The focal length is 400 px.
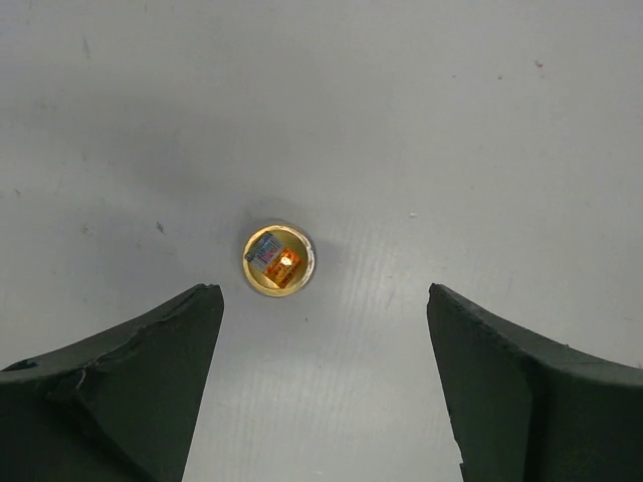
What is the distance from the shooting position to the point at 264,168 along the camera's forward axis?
0.207 m

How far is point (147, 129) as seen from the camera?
0.194 metres

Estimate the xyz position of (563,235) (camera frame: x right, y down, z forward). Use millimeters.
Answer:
(153, -6, 247)

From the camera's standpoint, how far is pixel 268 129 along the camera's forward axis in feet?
0.677

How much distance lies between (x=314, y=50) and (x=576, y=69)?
0.543 feet

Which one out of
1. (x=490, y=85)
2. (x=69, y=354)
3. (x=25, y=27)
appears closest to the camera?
(x=69, y=354)

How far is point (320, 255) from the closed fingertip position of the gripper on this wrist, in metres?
0.067

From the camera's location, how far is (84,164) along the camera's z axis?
18.9 centimetres

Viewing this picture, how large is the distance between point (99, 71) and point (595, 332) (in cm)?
32.8

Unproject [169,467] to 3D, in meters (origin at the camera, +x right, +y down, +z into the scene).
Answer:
(-0.040, 0.059, 0.103)

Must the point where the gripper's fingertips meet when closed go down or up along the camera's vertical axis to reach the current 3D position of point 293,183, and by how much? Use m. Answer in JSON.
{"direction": "up", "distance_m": 0.051}

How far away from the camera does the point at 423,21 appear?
22.0 centimetres

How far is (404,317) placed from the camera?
0.227 metres

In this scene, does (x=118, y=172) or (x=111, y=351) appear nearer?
(x=111, y=351)

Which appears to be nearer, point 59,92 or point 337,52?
point 59,92

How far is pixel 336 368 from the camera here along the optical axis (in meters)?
0.221

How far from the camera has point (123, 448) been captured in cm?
7.9

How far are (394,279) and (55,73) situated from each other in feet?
0.656

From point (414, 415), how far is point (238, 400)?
0.103 m

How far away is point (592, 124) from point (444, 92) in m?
0.104

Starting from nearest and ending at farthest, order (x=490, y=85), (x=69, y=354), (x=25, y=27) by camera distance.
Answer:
(x=69, y=354)
(x=25, y=27)
(x=490, y=85)

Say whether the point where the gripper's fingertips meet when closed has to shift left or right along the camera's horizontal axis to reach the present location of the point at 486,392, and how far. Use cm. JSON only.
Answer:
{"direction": "right", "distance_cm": 3.9}

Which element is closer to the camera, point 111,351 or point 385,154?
point 111,351

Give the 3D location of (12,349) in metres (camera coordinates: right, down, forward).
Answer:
(-0.149, 0.050, 0.187)

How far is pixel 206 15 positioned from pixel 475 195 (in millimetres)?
176

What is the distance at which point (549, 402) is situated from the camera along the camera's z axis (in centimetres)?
6.7

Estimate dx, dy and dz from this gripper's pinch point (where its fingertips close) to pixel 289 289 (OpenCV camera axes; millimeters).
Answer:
(-16, 5, 52)
